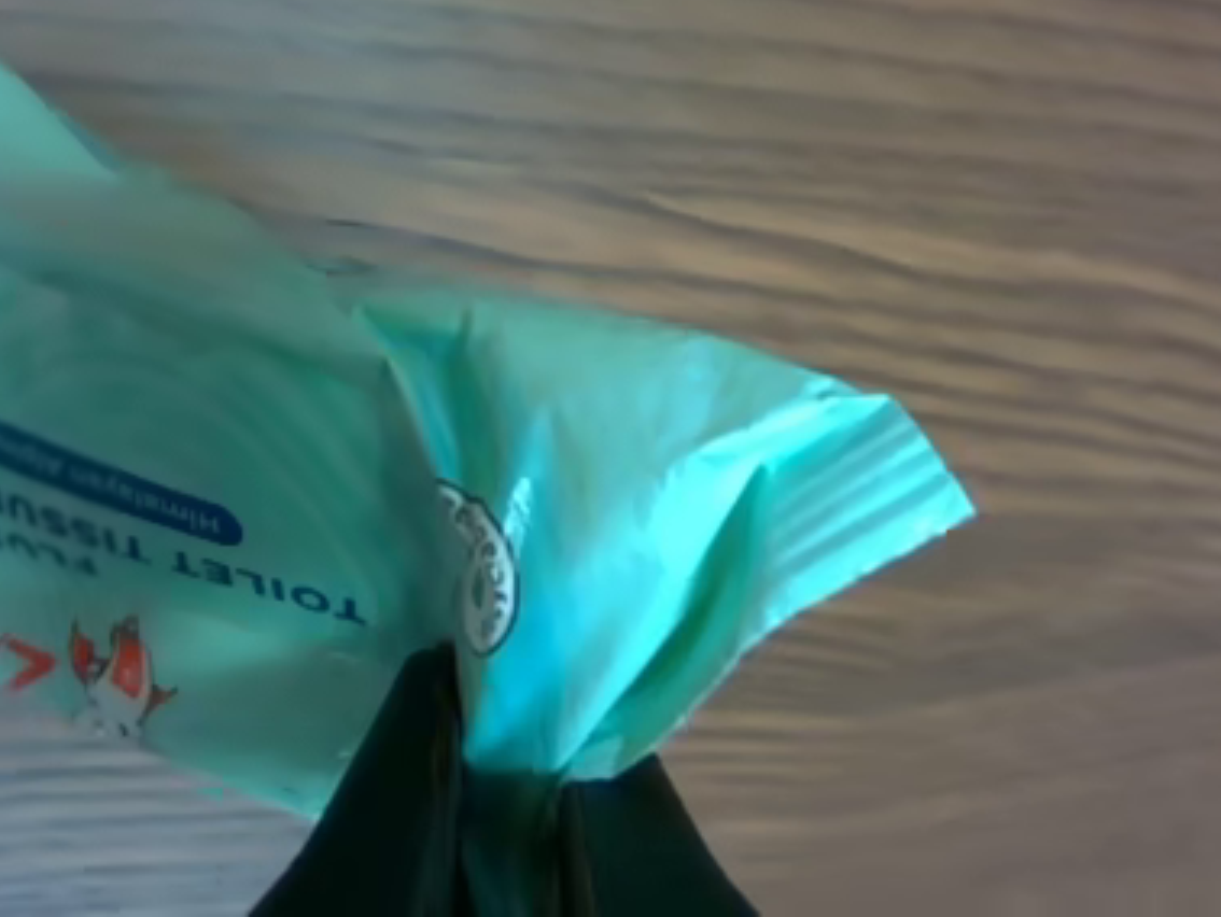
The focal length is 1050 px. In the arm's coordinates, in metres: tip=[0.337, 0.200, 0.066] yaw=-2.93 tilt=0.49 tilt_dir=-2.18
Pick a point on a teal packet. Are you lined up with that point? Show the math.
Teal packet: at (227, 469)
Spot straight below the gripper: (355, 512)
Offset right in the picture ~ -0.022 m
Offset up in the picture ~ 0.014 m
Picture right, in the arm's axes = (cos(yaw), sin(yaw)) = (cos(-2.93), sin(-2.93)) = (-0.978, -0.210)
Picture up, in the arm's axes = (-sin(yaw), cos(yaw)) = (0.210, -0.978)
Move = offset right * picture right + offset up * picture up = -0.022 * (-0.978, -0.210) + 0.014 * (0.210, -0.978) = (0.024, -0.009) m
New position = tip + move = (0.337, 0.200) + (0.024, -0.009) = (0.361, 0.191) m
Distance to move = sqrt(0.024**2 + (-0.009)**2) = 0.026 m
Lined up (within 0.02 m)? 0.026 >= 0.02, so no
